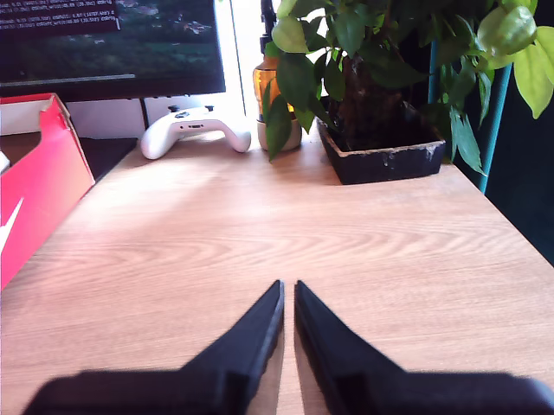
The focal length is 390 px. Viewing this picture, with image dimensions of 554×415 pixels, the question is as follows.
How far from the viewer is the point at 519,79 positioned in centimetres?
36.4

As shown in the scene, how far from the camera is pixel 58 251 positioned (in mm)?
389

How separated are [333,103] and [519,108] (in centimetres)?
27.4

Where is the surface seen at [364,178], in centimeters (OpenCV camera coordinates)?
(9.5, -3.4, 45.2)

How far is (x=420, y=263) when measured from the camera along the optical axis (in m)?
0.332

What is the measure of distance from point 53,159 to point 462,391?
450mm

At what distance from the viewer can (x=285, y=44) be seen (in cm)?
39.7

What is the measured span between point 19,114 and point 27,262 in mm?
167

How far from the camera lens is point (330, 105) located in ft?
1.647

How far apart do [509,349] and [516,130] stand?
16.63 inches

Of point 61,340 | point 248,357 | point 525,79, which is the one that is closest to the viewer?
point 248,357

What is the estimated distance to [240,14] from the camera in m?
0.761

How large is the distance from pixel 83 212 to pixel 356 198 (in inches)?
12.17

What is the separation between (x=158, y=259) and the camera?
36.4 centimetres

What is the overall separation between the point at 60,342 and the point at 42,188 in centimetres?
17.6

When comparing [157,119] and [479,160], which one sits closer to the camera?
[479,160]

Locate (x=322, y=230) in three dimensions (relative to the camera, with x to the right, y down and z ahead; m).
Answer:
(0.039, 0.022, 0.384)

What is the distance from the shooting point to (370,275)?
0.324 metres

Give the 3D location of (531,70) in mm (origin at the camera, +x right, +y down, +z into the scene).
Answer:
(219, -121, 347)

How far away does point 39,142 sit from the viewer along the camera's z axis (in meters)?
0.394

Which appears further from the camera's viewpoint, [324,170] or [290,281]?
[324,170]

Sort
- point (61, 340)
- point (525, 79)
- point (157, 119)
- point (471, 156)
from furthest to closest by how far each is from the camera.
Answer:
point (157, 119), point (471, 156), point (525, 79), point (61, 340)

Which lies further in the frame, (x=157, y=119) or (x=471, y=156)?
(x=157, y=119)
